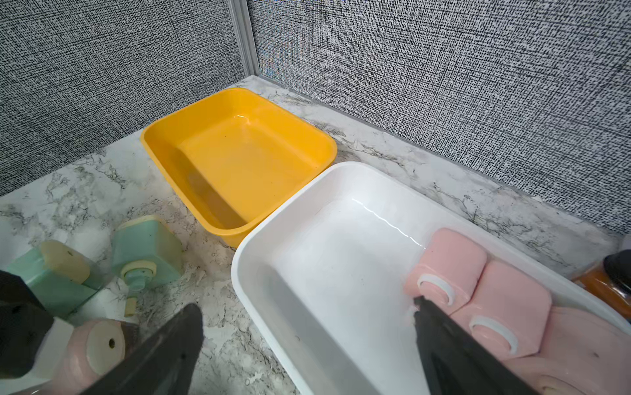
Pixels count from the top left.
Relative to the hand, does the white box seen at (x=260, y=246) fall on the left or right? left
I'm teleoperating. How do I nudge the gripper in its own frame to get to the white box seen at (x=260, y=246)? Left: 6.6 cm; down: 10.7 cm; forward: 17.3 cm
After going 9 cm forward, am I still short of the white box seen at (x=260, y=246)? Yep
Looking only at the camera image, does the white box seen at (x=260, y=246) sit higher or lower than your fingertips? Higher
